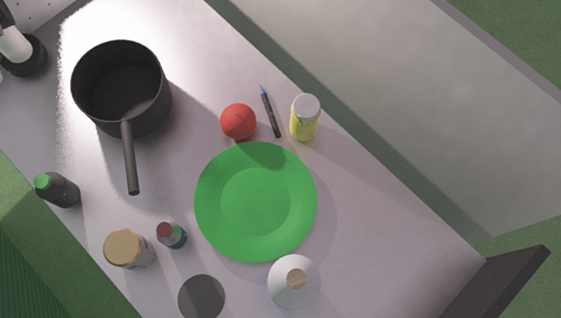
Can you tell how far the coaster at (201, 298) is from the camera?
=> 100 cm
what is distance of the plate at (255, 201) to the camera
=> 106 cm
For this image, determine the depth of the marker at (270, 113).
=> 111 cm
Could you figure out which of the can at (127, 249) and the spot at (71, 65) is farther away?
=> the spot at (71, 65)
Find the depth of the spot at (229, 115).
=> 105 cm
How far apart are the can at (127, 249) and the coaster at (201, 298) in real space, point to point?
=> 19 cm
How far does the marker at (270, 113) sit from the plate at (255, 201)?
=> 21 cm
